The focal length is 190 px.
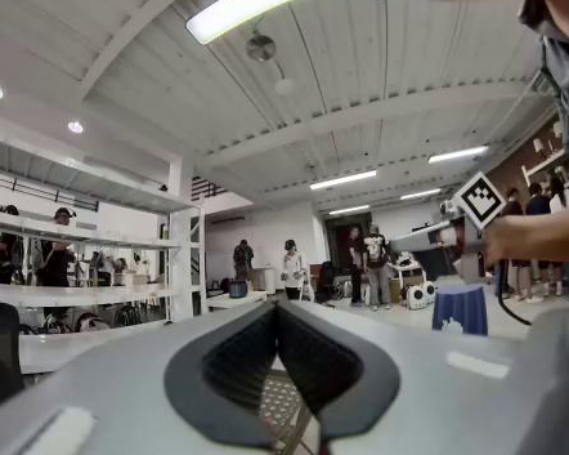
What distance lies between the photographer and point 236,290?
2.474 metres

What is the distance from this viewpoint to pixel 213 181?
3164mm

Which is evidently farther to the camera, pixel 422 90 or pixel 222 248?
pixel 222 248

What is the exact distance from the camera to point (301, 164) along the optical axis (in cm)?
347.1

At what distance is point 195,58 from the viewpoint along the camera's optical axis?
1182 mm

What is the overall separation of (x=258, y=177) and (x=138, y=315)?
3139 millimetres

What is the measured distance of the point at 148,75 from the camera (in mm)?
1206

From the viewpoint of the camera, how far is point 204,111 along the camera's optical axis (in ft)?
6.071

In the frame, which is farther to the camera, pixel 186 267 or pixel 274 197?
pixel 274 197

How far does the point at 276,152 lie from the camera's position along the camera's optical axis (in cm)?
297.0

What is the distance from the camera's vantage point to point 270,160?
3.202 m

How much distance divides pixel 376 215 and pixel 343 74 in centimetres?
510.9

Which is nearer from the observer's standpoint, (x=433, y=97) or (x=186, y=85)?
(x=186, y=85)

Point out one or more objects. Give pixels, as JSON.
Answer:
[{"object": "wicker table", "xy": [283, 402]}]

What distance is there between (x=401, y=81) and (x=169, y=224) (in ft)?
10.445

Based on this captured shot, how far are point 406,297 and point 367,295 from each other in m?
0.806

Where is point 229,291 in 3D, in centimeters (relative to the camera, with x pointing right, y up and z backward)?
(-72.3, -87.9, -250.2)

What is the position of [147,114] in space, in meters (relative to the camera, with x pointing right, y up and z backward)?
(-1.558, 1.273, -1.667)
